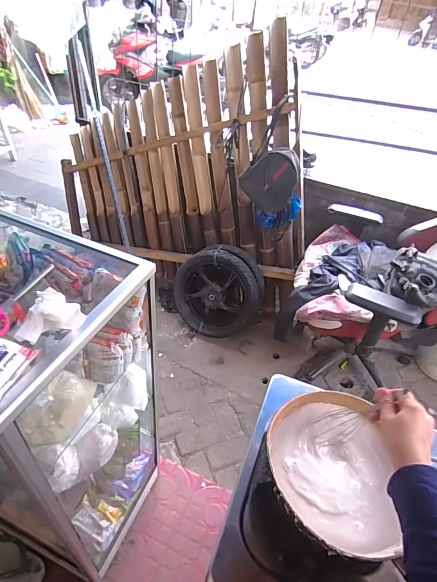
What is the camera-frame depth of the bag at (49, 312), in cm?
56.6
